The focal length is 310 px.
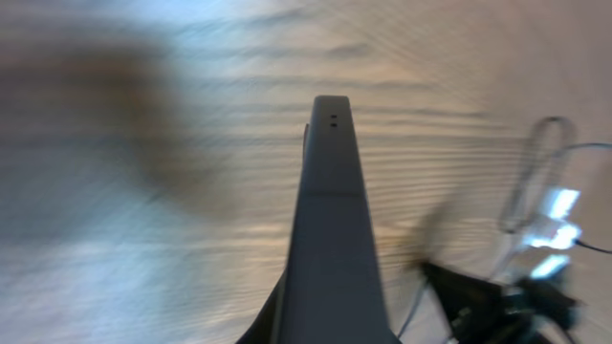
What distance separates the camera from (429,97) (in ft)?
0.761

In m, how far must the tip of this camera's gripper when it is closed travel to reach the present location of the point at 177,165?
0.083

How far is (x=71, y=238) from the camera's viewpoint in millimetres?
128

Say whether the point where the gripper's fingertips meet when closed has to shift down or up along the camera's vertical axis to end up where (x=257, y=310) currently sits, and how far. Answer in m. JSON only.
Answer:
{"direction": "down", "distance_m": 0.063}

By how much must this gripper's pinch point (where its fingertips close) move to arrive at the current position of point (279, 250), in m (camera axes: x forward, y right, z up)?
(0.110, -0.017, -0.018)

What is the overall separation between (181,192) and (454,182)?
269 mm

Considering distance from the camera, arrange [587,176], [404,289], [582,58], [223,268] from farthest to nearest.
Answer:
[587,176], [582,58], [404,289], [223,268]

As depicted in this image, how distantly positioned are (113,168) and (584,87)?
57.3 centimetres

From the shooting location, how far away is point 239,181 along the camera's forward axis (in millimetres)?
164

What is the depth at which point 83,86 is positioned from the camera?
0.110 m

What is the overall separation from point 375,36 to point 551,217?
0.589 meters

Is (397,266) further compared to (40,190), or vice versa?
(397,266)

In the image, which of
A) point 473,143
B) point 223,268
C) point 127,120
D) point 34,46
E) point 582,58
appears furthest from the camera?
point 582,58

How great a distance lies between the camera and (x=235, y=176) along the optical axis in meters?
0.162

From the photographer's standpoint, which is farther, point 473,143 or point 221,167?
point 473,143

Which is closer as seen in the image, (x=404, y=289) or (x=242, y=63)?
(x=242, y=63)

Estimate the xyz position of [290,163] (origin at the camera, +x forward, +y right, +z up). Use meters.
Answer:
(0.179, -0.010, 0.005)

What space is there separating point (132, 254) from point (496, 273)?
0.634 m

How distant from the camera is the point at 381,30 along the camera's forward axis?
17.8 centimetres

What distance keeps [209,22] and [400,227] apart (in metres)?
0.236

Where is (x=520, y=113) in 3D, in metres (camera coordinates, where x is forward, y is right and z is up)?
(0.340, 0.236, 0.066)

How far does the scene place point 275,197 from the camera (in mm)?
184

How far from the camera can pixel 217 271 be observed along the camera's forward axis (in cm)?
18.2

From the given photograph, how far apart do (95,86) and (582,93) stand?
1.891 feet

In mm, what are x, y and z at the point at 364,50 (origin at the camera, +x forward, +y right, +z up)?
(177, 33, 70)

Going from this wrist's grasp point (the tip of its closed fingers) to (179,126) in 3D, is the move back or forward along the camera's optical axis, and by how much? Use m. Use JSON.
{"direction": "forward", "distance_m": 0.040}

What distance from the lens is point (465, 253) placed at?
428 millimetres
